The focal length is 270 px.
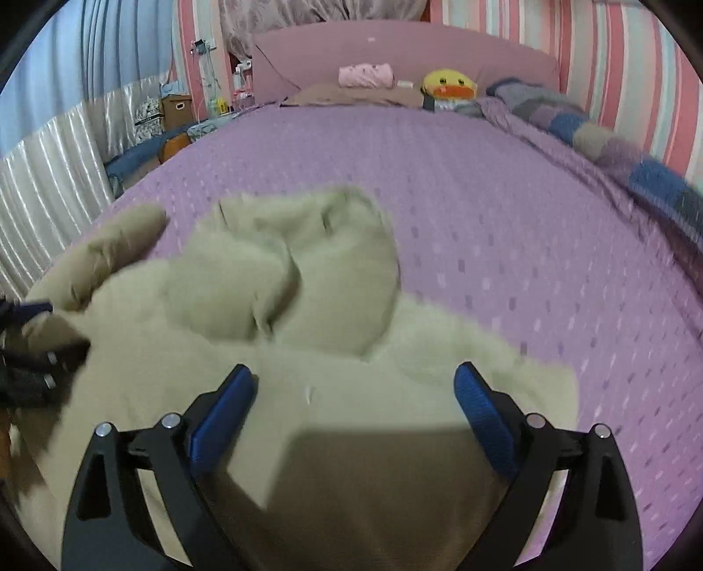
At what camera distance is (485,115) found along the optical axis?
3.109 ft

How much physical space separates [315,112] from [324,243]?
102.2 centimetres

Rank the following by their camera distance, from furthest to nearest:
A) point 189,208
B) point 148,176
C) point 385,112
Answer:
point 385,112 > point 148,176 > point 189,208

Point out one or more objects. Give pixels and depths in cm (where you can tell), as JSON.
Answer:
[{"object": "yellow duck plush", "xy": [448, 86], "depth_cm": 102.2}, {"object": "pink rolled cloth", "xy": [365, 75], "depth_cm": 108.2}, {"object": "cardboard box", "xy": [176, 108], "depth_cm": 132.6}, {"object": "shiny white curtain", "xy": [44, 176]}, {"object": "patchwork blanket", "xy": [615, 145]}]

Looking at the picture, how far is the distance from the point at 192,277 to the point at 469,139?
77.5 cm

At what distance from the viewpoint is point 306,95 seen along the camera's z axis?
3.704 ft

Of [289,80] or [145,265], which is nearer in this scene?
[145,265]

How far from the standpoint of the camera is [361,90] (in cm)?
111.0

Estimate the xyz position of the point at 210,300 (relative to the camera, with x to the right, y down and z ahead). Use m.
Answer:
(-0.103, 0.008, 0.179)

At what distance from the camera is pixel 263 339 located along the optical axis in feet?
0.548

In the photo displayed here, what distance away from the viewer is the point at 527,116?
2.578ft

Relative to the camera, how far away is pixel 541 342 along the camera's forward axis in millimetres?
200

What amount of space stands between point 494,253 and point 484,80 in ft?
4.894

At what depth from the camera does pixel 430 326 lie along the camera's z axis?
0.563ft

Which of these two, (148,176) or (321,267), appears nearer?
(321,267)

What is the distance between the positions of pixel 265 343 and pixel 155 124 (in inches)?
79.68

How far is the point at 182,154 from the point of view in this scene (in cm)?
70.5

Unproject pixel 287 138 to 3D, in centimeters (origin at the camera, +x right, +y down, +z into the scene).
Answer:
(-17.9, -41.9, 65.3)
